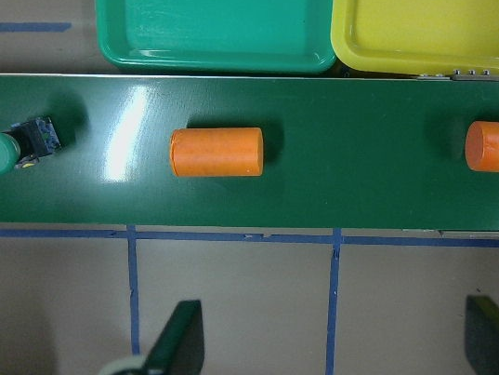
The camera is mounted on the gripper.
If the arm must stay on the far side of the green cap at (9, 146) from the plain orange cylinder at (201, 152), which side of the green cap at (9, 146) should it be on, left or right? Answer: Left.
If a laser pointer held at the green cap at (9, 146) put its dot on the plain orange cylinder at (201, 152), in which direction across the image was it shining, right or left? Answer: Right.
